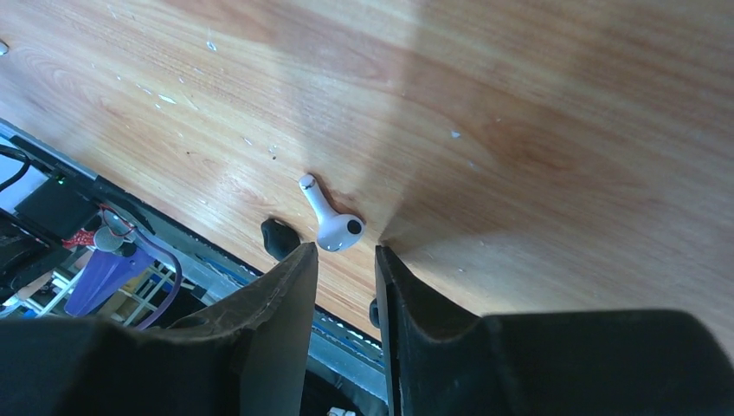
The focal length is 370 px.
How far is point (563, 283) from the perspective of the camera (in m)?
0.103

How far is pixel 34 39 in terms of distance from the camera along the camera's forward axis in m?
0.163

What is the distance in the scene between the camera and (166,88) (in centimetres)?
13.4

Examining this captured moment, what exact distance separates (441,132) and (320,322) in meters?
0.341

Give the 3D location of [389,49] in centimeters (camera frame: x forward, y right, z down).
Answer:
(7.1, 0.5, -3.0)

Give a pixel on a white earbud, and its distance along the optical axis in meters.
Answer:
(333, 227), 0.137 meters

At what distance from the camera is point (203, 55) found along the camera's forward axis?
10.5 cm

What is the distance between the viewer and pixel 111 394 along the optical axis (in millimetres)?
36

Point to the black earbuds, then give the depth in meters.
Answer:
[280, 237], 0.185 meters

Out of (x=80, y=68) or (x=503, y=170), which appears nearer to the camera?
(x=503, y=170)

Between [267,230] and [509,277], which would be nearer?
[509,277]

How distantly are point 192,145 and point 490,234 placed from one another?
0.133 m

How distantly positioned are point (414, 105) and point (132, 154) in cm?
22.2

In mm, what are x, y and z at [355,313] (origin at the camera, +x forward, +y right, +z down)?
(268, -6, 77)

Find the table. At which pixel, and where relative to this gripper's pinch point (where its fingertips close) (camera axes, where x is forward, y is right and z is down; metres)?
[537, 96], offset (-0.087, 0.035, -0.036)

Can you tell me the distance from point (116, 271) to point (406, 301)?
1.013 m

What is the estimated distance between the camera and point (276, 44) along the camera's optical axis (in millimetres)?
85

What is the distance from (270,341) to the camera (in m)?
0.079

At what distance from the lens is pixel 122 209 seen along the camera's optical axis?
1.361ft
